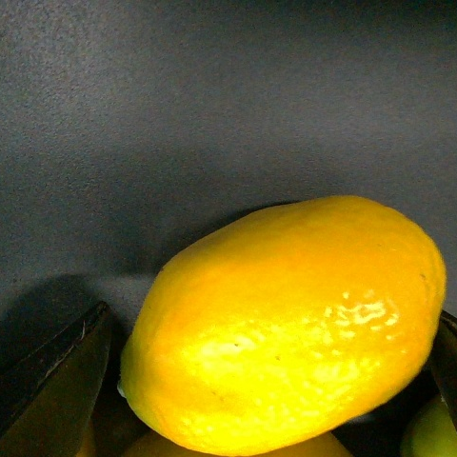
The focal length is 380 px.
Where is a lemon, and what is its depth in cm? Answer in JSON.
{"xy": [283, 324], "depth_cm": 7.3}
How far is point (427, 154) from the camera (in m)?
0.12
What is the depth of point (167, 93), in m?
0.11
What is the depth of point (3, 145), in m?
0.11
